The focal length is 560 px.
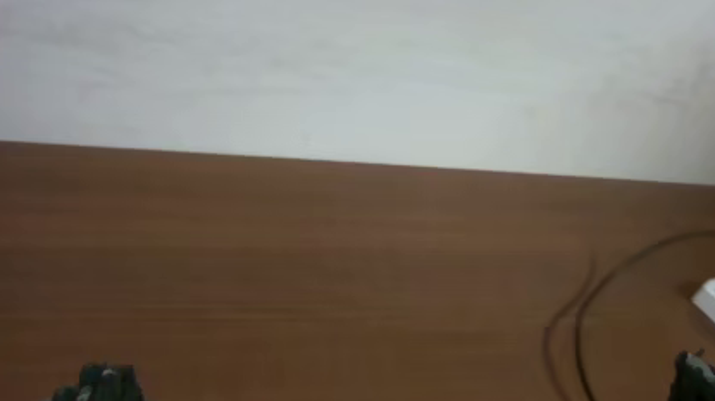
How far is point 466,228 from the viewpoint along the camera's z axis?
2.024 feet

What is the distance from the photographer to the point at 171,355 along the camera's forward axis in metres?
0.433

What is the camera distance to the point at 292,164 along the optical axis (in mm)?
647

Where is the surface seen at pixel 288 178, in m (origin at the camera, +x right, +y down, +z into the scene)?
(-0.074, -0.025, 0.626)

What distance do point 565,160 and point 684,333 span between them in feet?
0.890

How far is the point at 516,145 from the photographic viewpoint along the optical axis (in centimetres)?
70.0

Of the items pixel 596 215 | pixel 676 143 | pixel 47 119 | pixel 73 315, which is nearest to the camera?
pixel 73 315

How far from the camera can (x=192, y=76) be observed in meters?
0.576

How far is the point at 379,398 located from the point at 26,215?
1.132ft

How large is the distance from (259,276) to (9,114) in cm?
29.7

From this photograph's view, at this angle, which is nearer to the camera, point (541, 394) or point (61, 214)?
point (541, 394)

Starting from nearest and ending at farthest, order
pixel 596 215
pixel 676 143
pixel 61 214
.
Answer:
pixel 61 214 → pixel 596 215 → pixel 676 143

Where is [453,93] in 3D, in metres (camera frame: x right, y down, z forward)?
(0.112, -0.123, 0.638)

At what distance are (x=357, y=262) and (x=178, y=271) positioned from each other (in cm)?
16.1

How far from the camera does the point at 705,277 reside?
0.631m

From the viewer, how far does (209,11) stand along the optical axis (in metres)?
0.537

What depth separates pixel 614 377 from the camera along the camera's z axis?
1.604ft

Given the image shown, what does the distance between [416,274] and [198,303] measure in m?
0.201

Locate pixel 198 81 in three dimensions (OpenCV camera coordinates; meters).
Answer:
(-0.158, -0.120, 0.580)

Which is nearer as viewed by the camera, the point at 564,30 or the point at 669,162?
the point at 564,30

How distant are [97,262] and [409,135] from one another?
35.3cm

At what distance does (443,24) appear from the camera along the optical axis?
58.1 centimetres
